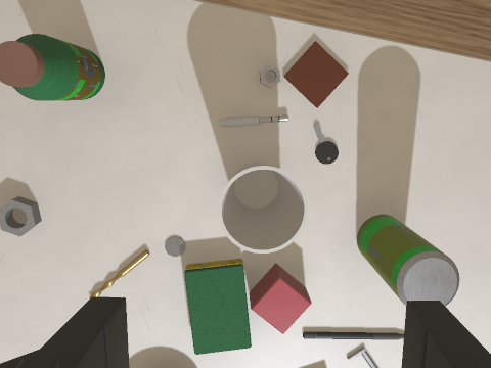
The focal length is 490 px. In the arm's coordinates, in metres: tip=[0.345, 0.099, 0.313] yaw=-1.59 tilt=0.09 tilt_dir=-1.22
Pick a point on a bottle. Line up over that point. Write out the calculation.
Bottle: pixel (48, 69)
Spot straight below the gripper: (241, 173)
Error right in the picture ≈ -0.137 m
Error up in the picture ≈ 0.077 m
Picture right, in the arm's axes = (cos(yaw), sin(yaw)) = (cos(-1.59), sin(-1.59)) = (-0.019, -1.000)
Picture up, in the arm's axes = (-sin(yaw), cos(yaw)) = (1.000, -0.019)
Move = error right · picture right + error up · picture up = -0.137 · (-0.019, -1.000) + 0.077 · (1.000, -0.019) = (0.080, 0.136) m
Goal = tip + move = (0.345, 0.099) + (0.080, 0.136) = (0.425, 0.235) m
Distance to move = √(0.080² + 0.136²) = 0.158 m
Already lined up (within 0.02 m)? 0.158 ≥ 0.02, so no
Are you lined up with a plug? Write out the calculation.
Plug: pixel (251, 120)
Spot straight below the gripper: (241, 173)
Error right in the picture ≈ 0.012 m
Error up in the picture ≈ 0.037 m
Picture right, in the arm's axes = (cos(yaw), sin(yaw)) = (cos(-1.59), sin(-1.59)) = (-0.019, -1.000)
Picture up, in the arm's axes = (-sin(yaw), cos(yaw)) = (1.000, -0.019)
Move = error right · picture right + error up · picture up = 0.012 · (-0.019, -1.000) + 0.037 · (1.000, -0.019) = (0.037, -0.013) m
Goal = tip + move = (0.345, 0.099) + (0.037, -0.013) = (0.382, 0.086) m
Distance to move = √(0.037² + (-0.013)²) = 0.039 m
Lined up (within 0.02 m)? 0.039 ≥ 0.02, so no
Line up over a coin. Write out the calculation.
Coin: pixel (175, 246)
Spot straight below the gripper: (241, 173)
Error right in the picture ≈ -0.064 m
Error up in the picture ≈ -0.093 m
Picture right, in the arm's axes = (cos(yaw), sin(yaw)) = (cos(-1.59), sin(-1.59)) = (-0.019, -1.000)
Picture up, in the arm's axes = (-sin(yaw), cos(yaw)) = (1.000, -0.019)
Move = error right · picture right + error up · picture up = -0.064 · (-0.019, -1.000) + (-0.093) · (1.000, -0.019) = (-0.092, 0.066) m
Goal = tip + move = (0.345, 0.099) + (-0.092, 0.066) = (0.253, 0.165) m
Distance to move = √((-0.092)² + 0.066²) = 0.113 m
Already lined up (within 0.02 m)? 0.113 ≥ 0.02, so no
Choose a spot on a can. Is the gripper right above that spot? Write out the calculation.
Can: pixel (407, 261)
Spot straight below the gripper: (241, 173)
Error right in the picture ≈ 0.133 m
Error up in the picture ≈ -0.068 m
Picture right, in the arm's axes = (cos(yaw), sin(yaw)) = (cos(-1.59), sin(-1.59)) = (-0.019, -1.000)
Picture up, in the arm's axes = (-sin(yaw), cos(yaw)) = (1.000, -0.019)
Move = error right · picture right + error up · picture up = 0.133 · (-0.019, -1.000) + (-0.068) · (1.000, -0.019) = (-0.071, -0.132) m
Goal = tip + move = (0.345, 0.099) + (-0.071, -0.132) = (0.274, -0.033) m
Distance to move = √((-0.071)² + (-0.132)²) = 0.150 m
Lined up (within 0.02 m)? 0.150 ≥ 0.02, so no
